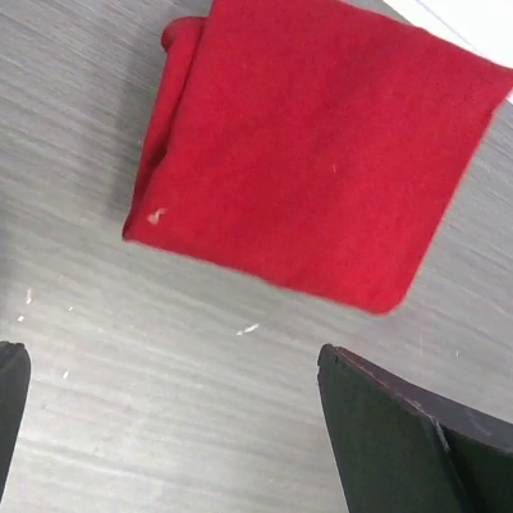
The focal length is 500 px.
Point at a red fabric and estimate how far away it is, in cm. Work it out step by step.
Position in the image: (317, 126)
Opposite edges: (273, 281), (356, 8)
Size in the image = sqrt((356 - 273)^2 + (281 - 8)^2) = 285 px
True size ≈ 19.7 cm
Distance = focal length * true size / size in the image = 500 * 19.7 / 285 = 34.6 cm
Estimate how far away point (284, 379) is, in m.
0.46
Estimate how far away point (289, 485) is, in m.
0.47
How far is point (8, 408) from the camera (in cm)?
13.1
